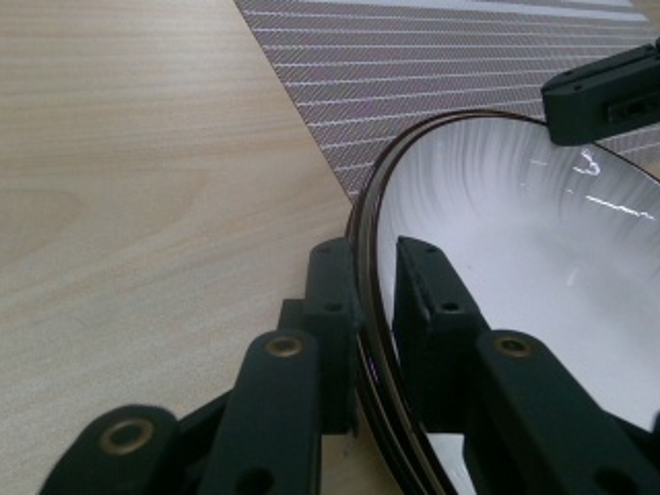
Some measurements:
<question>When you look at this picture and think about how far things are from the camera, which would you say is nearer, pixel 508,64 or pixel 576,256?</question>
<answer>pixel 576,256</answer>
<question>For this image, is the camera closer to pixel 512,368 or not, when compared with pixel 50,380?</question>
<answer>yes</answer>
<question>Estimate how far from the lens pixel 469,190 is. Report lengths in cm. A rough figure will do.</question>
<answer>~19cm</answer>
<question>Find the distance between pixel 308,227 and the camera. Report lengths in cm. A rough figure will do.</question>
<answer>~17cm</answer>
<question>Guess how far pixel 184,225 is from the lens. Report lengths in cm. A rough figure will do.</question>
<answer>~15cm</answer>
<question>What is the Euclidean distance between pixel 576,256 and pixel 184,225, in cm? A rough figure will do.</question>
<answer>~17cm</answer>
